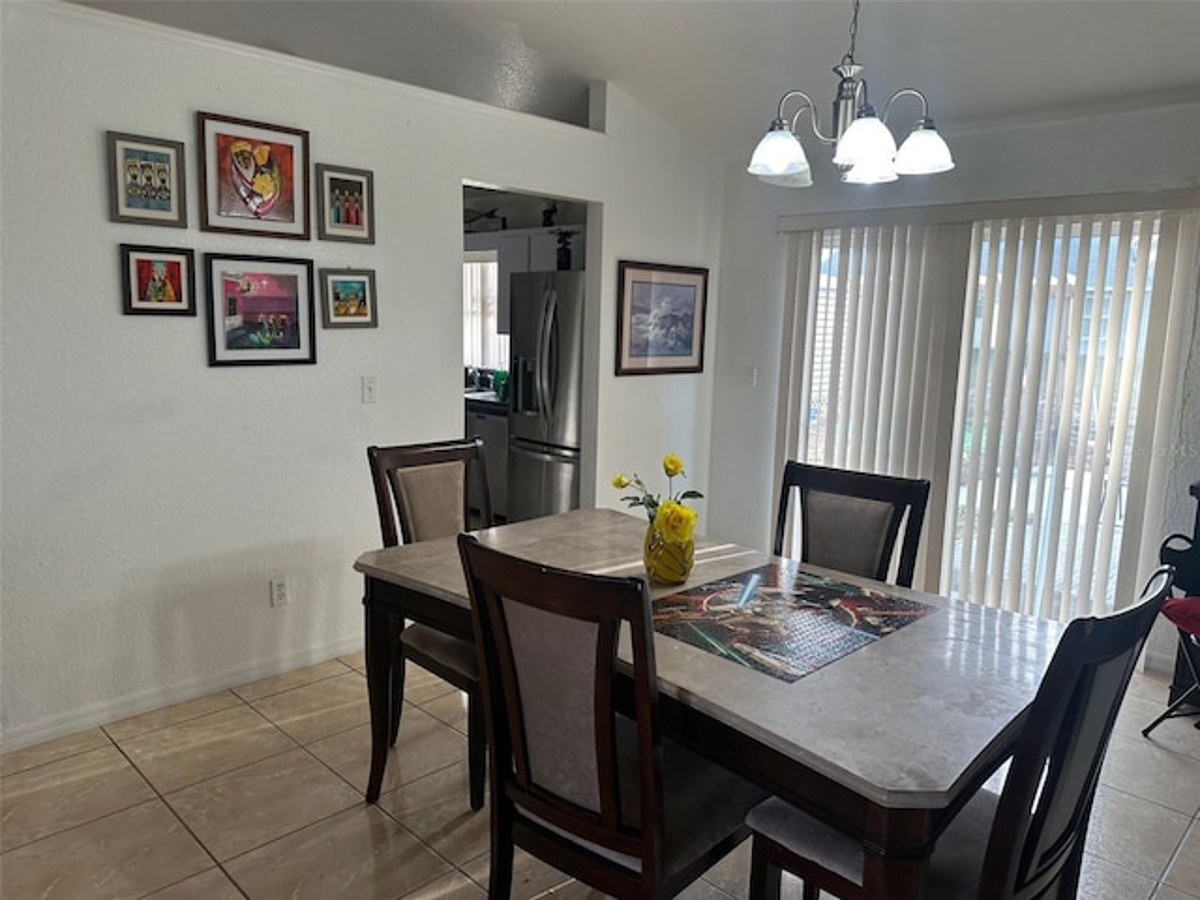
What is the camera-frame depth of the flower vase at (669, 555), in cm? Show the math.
Opposite edges: (654, 524), (654, 586)
Actual span across the view ≈ 16.4 cm
Apparent span = 586 - 524 = 62 px
Focal length ≈ 810 px
Depth = focal length * actual span / apparent span = 810 * 16.4 / 62 = 214.3 cm
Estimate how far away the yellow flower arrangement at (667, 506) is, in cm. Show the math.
Opposite edges: (612, 478), (692, 538)
Actual span across the view ≈ 26.0 cm
Apparent span = sqrt((692 - 612)^2 + (538 - 478)^2) = 100 px
Depth = focal length * actual span / apparent span = 810 * 26.0 / 100 = 210.6 cm
